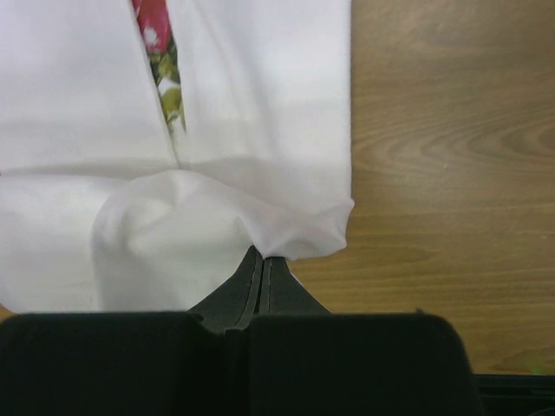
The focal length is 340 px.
5 in — is the spot at pixel (x=381, y=190) closer than that to the camera? -> No
Need depth of the spot at pixel (x=123, y=402) from the camera. I need it in inches. A rough figure will do. -> 1 in
Along the viewing direction, how far away is the spot at pixel (x=192, y=280) (inches)? A rough figure will do. -> 7 in
Which one is more in the foreground, the spot at pixel (x=522, y=355) or the spot at pixel (x=252, y=134)? -> The spot at pixel (x=252, y=134)
How far is the spot at pixel (x=300, y=262) from where the picture was taken (inches)? A rough figure will do. -> 10 in
